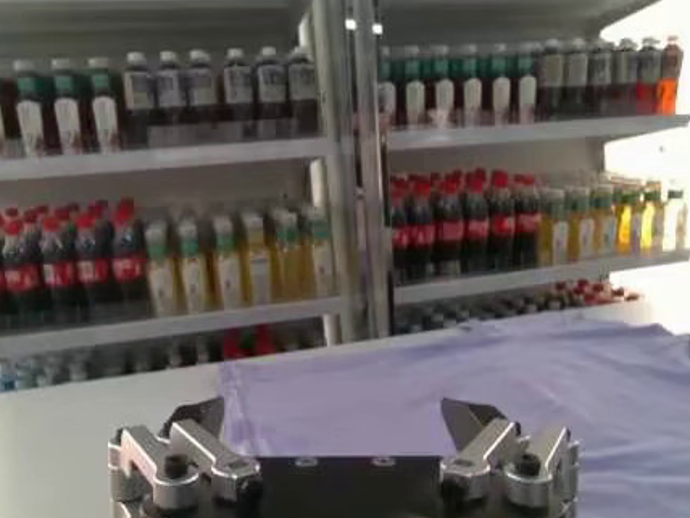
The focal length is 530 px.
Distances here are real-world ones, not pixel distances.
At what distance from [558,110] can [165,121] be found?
0.969 m

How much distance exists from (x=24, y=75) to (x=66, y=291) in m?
0.445

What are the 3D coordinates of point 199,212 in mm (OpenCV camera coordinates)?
(-377, -120, 1348)

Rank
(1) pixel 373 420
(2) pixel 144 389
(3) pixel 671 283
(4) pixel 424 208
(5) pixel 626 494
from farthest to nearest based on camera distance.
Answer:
(3) pixel 671 283 > (4) pixel 424 208 > (2) pixel 144 389 > (1) pixel 373 420 > (5) pixel 626 494

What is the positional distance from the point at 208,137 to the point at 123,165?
19.4 centimetres

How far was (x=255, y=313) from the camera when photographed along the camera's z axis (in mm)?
1167

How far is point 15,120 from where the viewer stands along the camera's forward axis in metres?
1.044

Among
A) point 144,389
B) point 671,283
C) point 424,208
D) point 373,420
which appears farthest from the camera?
point 671,283

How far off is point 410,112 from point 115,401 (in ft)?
3.153

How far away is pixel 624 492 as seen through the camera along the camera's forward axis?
1.252ft

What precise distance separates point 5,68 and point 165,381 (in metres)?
0.828

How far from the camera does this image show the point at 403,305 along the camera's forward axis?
4.859ft

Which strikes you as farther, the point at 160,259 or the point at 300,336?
the point at 300,336

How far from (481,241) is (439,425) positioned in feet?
2.939

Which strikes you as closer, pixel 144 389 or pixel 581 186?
pixel 144 389

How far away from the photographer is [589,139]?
177.5 cm

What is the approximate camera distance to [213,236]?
1.173 meters

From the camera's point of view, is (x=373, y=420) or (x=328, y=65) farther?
(x=328, y=65)

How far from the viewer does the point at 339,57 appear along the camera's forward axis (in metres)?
1.120

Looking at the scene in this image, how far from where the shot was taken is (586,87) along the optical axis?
1409mm

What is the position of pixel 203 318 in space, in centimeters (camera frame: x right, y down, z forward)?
(-30.8, 12.9, 113.1)

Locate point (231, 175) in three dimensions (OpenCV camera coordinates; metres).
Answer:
(-0.316, -0.230, 1.457)

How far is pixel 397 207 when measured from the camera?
126.3cm
